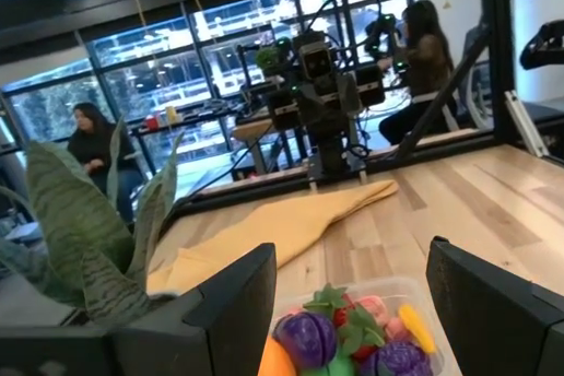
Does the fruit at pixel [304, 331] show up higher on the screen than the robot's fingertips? No
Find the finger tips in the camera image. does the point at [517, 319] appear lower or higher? Lower
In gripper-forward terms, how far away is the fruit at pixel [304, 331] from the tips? 9.8 centimeters
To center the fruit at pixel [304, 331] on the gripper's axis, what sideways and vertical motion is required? Left: 1.9 centimeters, down: 11.4 centimeters
